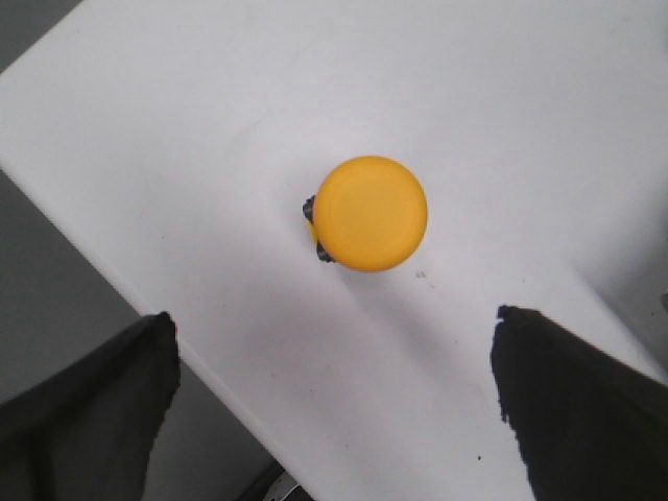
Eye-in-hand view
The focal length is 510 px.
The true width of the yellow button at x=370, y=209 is 1.5 in.
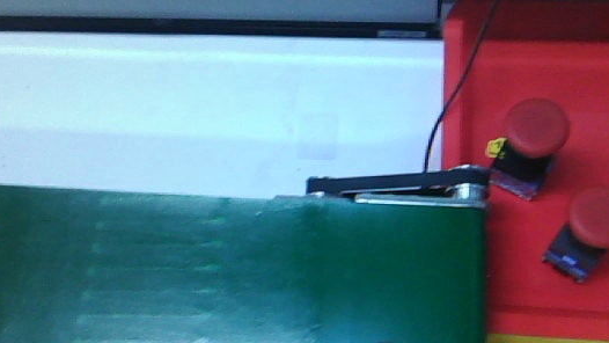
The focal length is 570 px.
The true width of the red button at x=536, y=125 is 1.5 in.
